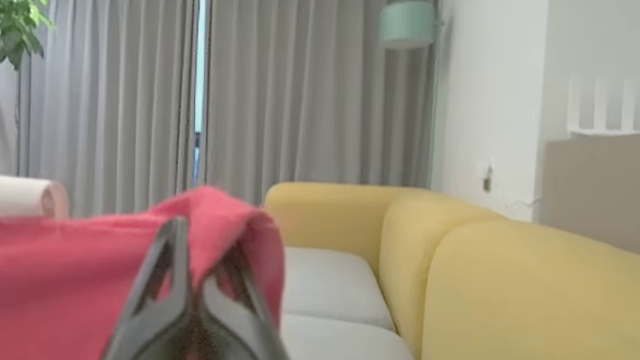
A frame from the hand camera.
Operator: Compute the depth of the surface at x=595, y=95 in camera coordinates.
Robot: 163.5 centimeters
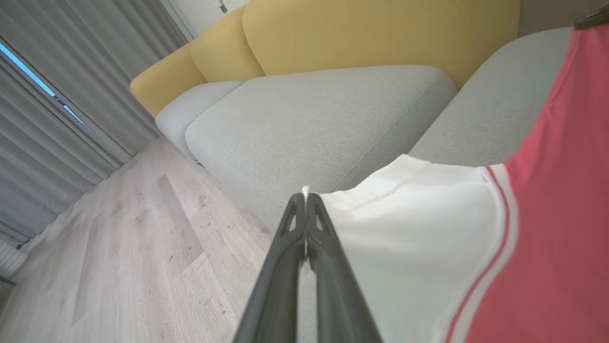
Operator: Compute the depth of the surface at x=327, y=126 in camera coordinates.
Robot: 54.6 centimeters
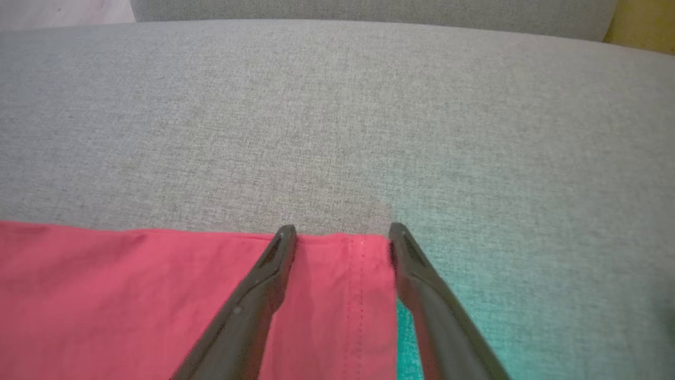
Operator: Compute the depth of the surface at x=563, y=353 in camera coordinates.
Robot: 9.4 centimeters
